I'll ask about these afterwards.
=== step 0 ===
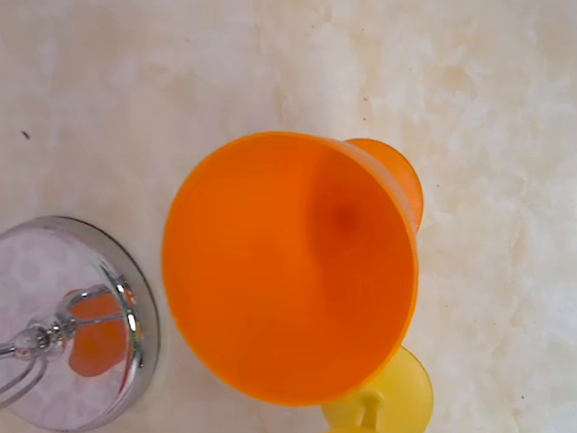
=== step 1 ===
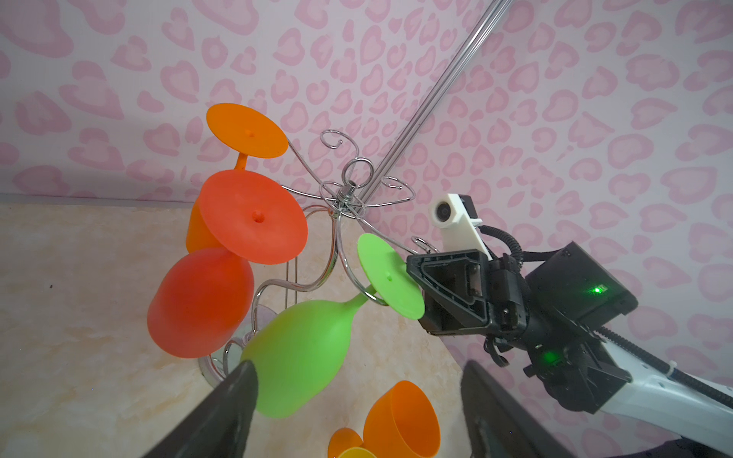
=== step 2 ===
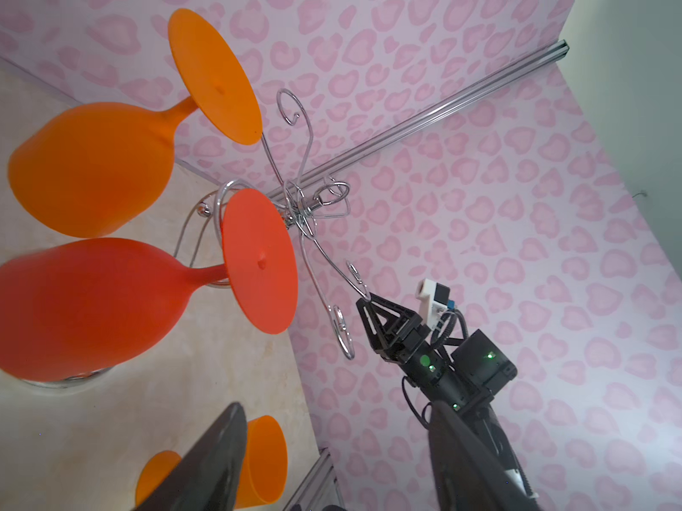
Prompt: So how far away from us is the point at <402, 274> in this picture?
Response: Somewhere near 831 millimeters.

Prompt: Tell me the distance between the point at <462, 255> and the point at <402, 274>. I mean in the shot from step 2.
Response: They're about 170 millimeters apart.

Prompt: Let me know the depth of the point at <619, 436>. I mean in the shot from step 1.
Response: The camera is 579 millimeters from the point at <619, 436>.

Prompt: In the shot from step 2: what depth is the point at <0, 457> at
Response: Looks like 252 millimeters.

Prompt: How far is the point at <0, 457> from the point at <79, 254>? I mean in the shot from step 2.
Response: approx 249 millimeters

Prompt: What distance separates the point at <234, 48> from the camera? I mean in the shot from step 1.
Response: I'd say 446 millimeters.

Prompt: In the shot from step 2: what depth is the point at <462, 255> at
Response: Around 793 millimeters.

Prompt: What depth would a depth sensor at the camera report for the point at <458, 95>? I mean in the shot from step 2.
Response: Somewhere near 811 millimeters.

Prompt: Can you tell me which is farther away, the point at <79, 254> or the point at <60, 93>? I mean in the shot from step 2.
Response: The point at <60, 93>.

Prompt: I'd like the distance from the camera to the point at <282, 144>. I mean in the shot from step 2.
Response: It's roughly 755 millimeters from the lens.

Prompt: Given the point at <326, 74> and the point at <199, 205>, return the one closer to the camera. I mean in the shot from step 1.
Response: The point at <199, 205>, by the look of it.

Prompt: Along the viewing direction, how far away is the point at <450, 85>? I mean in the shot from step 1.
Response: That's 793 millimeters.

